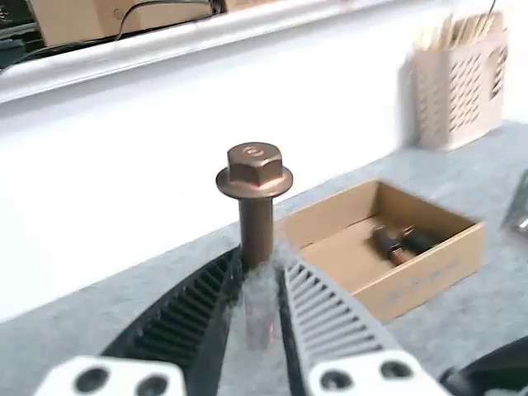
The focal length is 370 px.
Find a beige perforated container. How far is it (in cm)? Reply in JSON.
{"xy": [459, 77], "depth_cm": 58.5}
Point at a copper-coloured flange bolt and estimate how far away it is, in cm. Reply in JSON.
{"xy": [256, 177], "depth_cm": 10.2}
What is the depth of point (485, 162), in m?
0.557
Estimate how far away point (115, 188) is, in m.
0.463
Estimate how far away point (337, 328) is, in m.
0.090
